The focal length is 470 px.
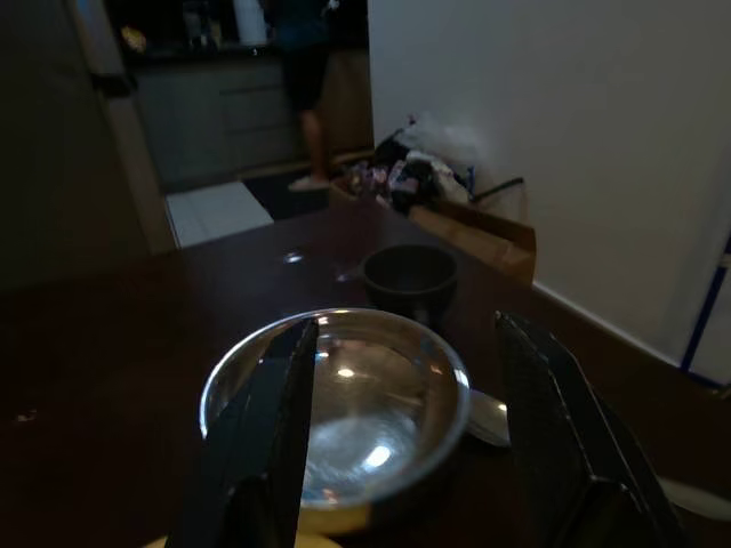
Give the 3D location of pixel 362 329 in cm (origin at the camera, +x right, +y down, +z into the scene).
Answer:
(-0.5, 4.2, 34.8)

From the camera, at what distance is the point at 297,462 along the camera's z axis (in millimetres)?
80

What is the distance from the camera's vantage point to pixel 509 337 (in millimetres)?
99

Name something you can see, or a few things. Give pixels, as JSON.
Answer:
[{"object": "person", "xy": [299, 81]}]

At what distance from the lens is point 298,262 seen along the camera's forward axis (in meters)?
0.589

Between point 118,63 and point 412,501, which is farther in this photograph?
point 118,63

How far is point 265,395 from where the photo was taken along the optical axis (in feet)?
0.253

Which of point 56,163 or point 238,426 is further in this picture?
point 56,163

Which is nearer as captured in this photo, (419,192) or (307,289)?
(307,289)

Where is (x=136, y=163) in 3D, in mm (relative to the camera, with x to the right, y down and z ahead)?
(-473, -222, 933)

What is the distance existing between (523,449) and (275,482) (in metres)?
0.050

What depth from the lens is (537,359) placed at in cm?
8.5

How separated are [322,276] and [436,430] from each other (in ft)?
0.995

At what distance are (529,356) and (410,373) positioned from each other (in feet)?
0.795

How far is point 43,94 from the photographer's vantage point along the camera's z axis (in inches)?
32.81

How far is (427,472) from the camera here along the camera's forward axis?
9.32 inches

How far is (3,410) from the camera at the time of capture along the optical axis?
0.384m

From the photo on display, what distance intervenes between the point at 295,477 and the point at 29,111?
102.2cm
